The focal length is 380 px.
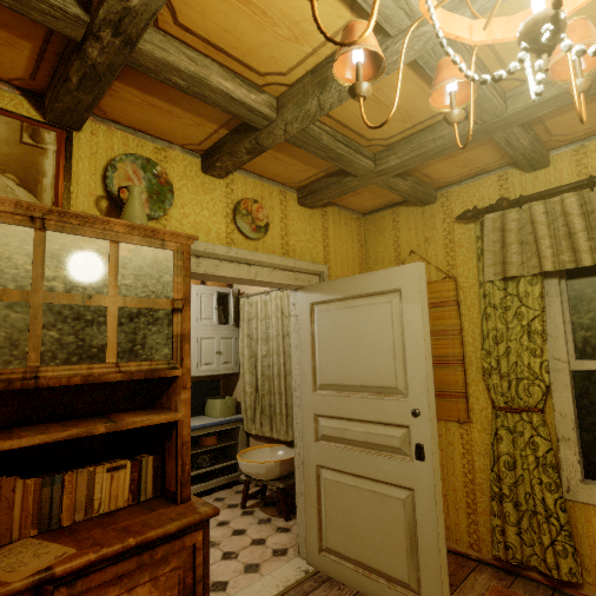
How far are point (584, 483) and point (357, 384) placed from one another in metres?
1.55

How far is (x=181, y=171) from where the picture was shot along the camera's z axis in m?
2.45

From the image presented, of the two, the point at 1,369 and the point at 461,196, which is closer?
the point at 1,369

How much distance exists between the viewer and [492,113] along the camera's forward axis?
6.32ft

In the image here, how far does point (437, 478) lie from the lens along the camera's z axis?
6.92 ft

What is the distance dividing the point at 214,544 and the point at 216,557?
0.22 meters

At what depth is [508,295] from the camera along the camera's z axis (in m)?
2.55

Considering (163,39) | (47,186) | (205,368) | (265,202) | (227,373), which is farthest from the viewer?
(227,373)

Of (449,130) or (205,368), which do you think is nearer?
(449,130)

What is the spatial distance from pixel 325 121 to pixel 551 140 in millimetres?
1533

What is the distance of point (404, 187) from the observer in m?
2.84

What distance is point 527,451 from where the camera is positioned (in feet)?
7.80

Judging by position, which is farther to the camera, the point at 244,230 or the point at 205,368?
the point at 205,368

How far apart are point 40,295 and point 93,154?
0.99m

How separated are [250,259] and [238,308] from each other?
8.76 feet

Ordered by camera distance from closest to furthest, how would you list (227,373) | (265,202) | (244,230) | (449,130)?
(449,130), (244,230), (265,202), (227,373)

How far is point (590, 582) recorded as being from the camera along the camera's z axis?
217 centimetres

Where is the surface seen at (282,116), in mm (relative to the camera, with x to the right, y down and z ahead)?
(-74, -929, 1949)

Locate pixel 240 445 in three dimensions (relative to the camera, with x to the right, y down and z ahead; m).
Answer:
(-0.69, 1.85, 4.75)

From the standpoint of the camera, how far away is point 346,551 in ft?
8.27

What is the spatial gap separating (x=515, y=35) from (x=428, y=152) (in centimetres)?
137

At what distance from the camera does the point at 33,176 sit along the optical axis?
191 cm

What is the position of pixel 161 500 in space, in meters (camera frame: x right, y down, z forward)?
(-0.62, 0.94, 1.79)
